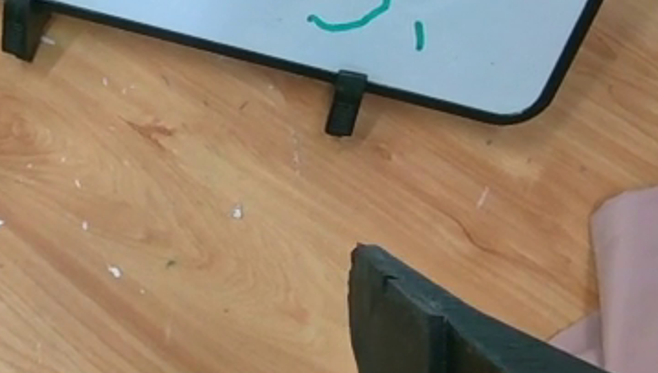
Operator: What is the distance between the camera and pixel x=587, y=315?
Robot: 386 mm
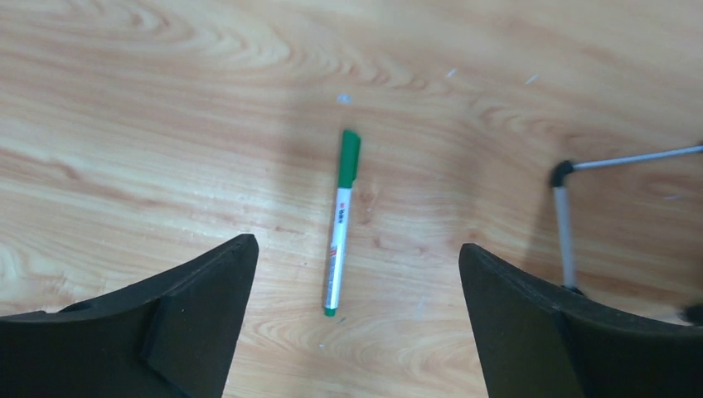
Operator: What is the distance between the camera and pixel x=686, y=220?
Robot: 305 mm
